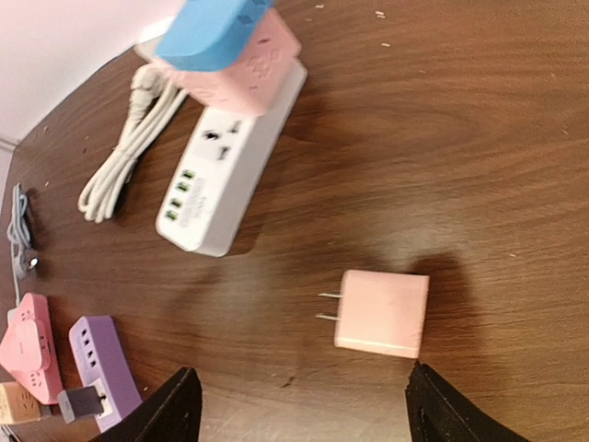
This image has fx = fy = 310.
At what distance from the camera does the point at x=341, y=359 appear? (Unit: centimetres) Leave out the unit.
17.2
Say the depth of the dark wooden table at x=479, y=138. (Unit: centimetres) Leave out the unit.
16.5
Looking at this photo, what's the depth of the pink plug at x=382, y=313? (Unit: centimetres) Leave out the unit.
14.3
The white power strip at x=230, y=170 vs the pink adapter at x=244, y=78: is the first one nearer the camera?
no
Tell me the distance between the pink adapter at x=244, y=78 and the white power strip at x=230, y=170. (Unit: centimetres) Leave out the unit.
5.9
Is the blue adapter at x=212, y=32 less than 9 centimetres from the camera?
no
